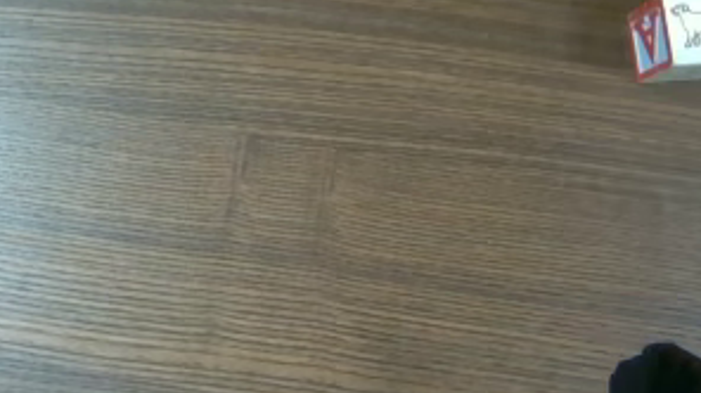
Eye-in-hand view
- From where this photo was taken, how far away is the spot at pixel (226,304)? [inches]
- ~11.9 inches
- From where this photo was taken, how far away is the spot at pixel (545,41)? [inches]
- ~12.9 inches
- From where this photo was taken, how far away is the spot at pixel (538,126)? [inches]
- ~12.7 inches
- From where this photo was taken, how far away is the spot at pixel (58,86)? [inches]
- ~11.9 inches
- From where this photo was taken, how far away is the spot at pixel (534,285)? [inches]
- ~12.5 inches
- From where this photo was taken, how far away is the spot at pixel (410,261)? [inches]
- ~12.3 inches
